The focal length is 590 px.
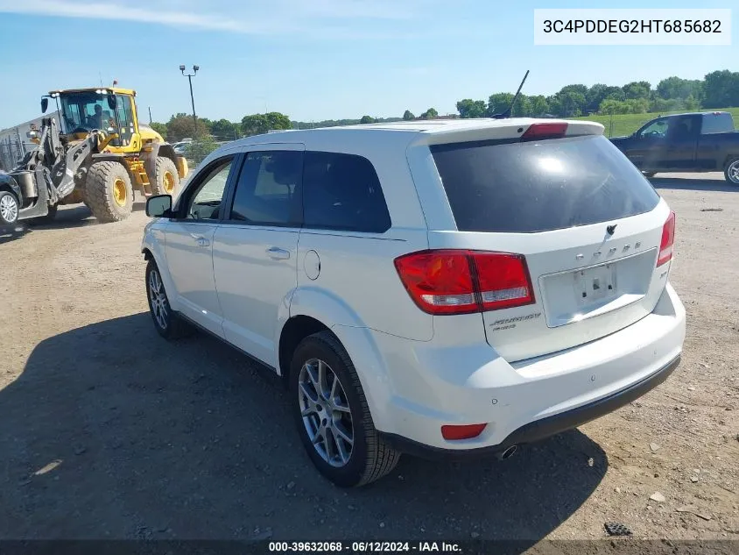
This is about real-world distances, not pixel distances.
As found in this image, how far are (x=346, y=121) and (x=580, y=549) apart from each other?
4.39 meters

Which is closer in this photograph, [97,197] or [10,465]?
[10,465]

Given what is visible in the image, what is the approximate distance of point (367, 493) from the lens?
320 centimetres

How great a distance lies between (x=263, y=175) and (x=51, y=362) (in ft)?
9.73

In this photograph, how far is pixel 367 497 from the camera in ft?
10.4

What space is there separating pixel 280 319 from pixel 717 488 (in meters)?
2.50

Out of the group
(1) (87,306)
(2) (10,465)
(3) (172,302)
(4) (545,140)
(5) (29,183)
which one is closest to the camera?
(4) (545,140)

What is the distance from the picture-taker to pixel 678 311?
3.24 metres

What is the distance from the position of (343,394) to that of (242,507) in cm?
80

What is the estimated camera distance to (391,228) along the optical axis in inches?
108

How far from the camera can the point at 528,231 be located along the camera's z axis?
2616 millimetres

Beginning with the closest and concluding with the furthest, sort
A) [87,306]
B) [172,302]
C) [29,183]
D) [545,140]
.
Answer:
[545,140]
[172,302]
[87,306]
[29,183]

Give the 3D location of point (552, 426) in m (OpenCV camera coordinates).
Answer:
(0.80, 0.65, 2.59)

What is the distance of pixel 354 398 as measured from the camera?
9.62 feet

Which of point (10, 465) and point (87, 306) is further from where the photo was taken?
point (87, 306)

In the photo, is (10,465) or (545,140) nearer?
(545,140)

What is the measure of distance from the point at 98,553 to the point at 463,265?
2.22 metres

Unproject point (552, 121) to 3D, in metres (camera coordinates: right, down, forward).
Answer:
(0.93, -0.79, 3.01)

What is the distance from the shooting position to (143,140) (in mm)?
17526

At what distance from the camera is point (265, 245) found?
11.8ft

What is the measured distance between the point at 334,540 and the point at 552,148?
7.22 ft

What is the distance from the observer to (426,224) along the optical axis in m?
2.59

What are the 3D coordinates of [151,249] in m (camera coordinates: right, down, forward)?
(-2.04, -0.26, 5.57)
